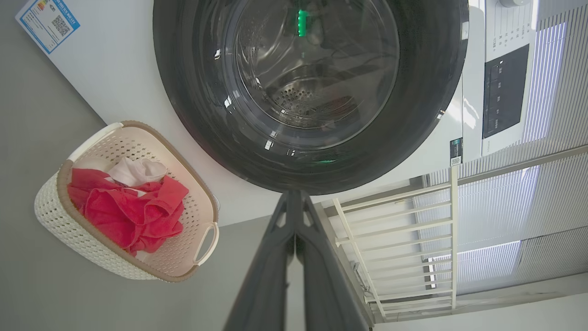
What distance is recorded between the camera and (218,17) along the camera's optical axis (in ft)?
1.136

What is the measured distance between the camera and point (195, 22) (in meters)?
0.332

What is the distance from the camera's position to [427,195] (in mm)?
1726

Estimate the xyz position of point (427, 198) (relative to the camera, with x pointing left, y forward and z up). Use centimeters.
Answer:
(-103.2, 174.0, -15.9)

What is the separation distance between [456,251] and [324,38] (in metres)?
2.279

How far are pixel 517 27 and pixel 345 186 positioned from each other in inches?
15.37

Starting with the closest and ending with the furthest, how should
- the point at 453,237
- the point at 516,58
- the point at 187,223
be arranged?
1. the point at 516,58
2. the point at 187,223
3. the point at 453,237

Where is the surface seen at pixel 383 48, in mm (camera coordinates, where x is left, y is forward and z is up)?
(-147, 369, 217)

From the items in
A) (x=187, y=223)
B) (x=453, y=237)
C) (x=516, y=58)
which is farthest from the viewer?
(x=453, y=237)

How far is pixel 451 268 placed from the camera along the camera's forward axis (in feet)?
7.017

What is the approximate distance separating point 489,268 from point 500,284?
43.0 centimetres

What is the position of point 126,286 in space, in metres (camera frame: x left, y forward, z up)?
(0.353, 0.451, -0.226)

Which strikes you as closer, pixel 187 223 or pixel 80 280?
pixel 80 280

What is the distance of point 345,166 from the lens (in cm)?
46.0

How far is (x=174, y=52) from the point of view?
35.4cm

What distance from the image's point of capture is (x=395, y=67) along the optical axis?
0.369 meters

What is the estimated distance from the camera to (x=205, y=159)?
0.515 meters

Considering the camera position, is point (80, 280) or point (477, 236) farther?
point (477, 236)

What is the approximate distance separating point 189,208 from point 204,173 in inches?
4.27

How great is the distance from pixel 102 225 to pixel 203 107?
0.254 metres

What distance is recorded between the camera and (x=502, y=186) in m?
1.627

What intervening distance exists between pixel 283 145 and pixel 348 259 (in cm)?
202.2

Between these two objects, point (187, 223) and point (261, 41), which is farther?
point (187, 223)
